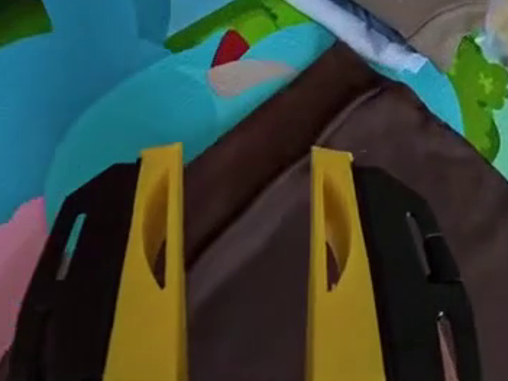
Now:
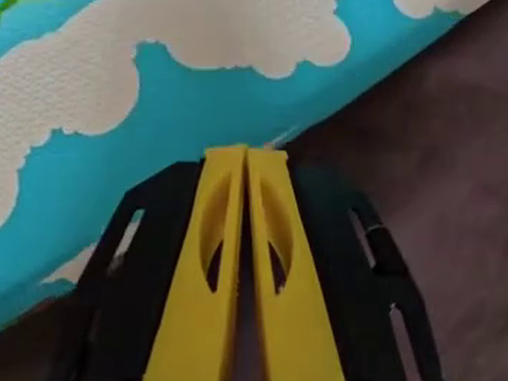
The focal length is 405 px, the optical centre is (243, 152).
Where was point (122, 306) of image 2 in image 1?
on the gripper
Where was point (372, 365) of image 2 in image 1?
on the gripper
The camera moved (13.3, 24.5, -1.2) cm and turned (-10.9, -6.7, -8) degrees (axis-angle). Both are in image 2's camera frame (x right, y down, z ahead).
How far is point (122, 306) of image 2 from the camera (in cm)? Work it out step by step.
In image 1: it moves with the camera, so can't triangulate
Estimated depth ≈ 7.1 cm
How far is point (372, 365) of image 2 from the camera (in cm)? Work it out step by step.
In image 1: it moves with the camera, so can't triangulate
Estimated depth ≈ 6.2 cm
